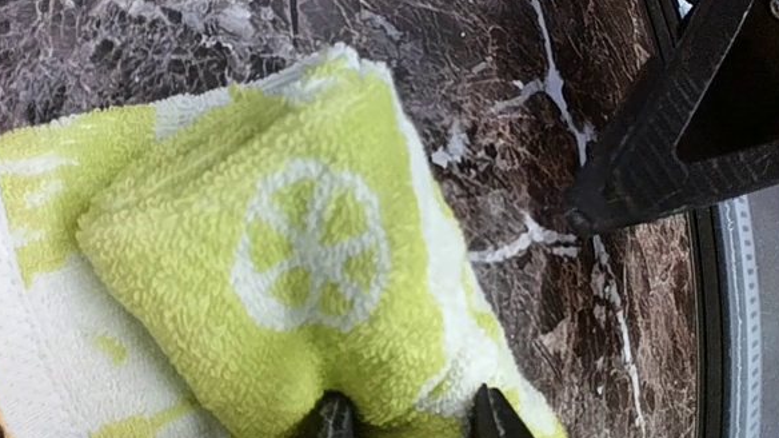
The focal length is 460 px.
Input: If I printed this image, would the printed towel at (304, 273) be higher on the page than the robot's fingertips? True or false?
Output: True
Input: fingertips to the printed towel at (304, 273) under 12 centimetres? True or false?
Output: True
